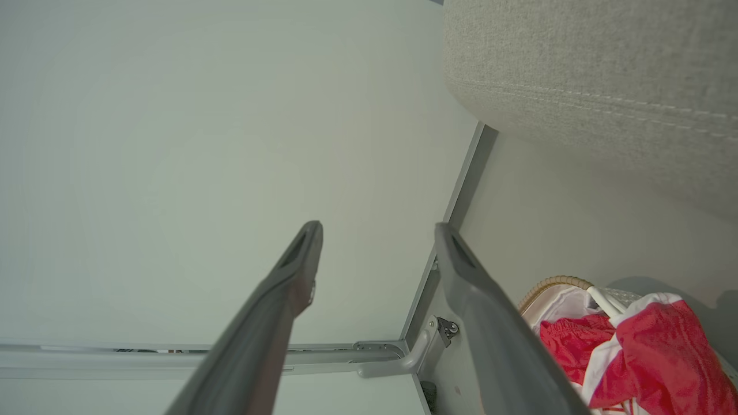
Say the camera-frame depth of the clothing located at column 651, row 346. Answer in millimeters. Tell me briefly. Around 248 millimeters.
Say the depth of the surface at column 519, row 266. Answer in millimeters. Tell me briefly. Around 650 millimeters.
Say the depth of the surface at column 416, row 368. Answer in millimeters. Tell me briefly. Around 910 millimeters.
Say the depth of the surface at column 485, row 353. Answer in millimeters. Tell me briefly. Around 69 millimeters.
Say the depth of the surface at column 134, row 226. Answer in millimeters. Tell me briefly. Around 642 millimeters.
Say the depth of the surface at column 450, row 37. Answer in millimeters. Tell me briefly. Around 313 millimeters.
